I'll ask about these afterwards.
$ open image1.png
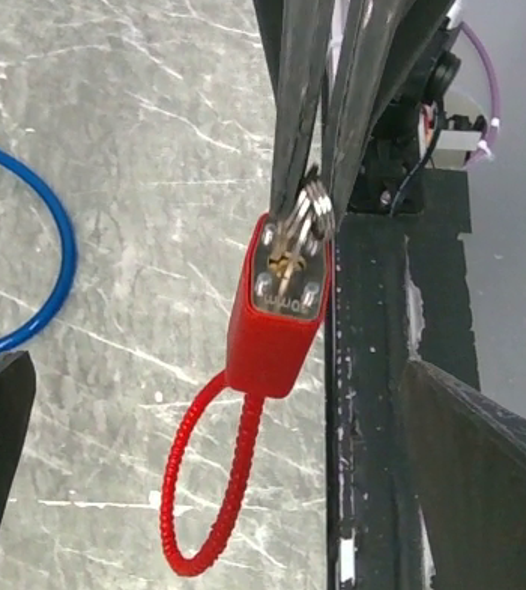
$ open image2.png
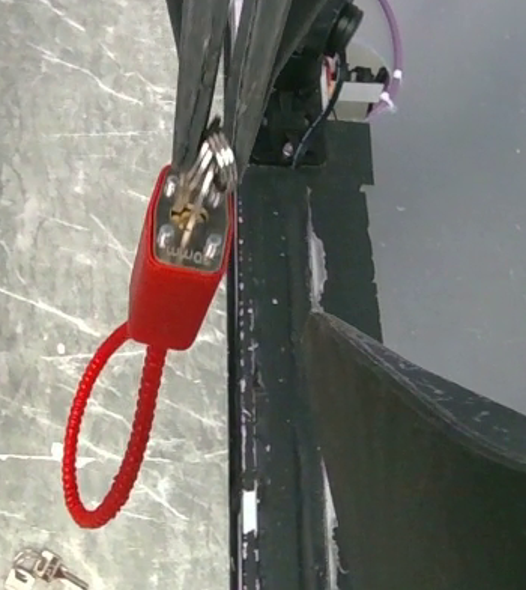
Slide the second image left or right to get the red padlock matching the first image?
Right.
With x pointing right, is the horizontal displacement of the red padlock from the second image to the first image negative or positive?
Positive.
